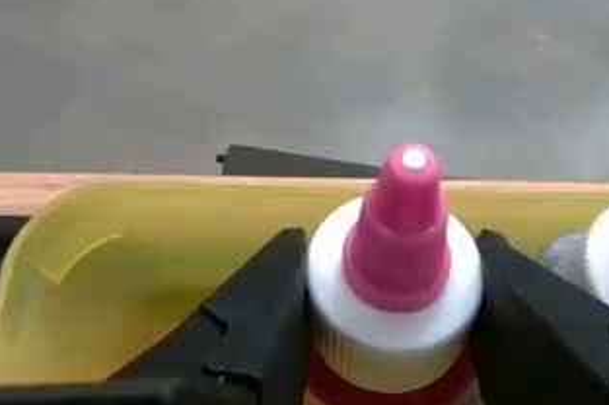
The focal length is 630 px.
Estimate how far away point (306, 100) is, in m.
1.251
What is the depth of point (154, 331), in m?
0.186
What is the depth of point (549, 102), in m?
1.279
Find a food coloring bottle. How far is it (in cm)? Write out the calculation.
Position in the image: (392, 240)
Endpoints: (314, 320), (468, 325)
Size in the image = sqrt((468 - 314)**2 + (325 - 320)**2) = 154 px
True size ~ 2.2 cm
Depth = focal length * true size / size in the image = 630 * 2.2 / 154 = 9.0 cm
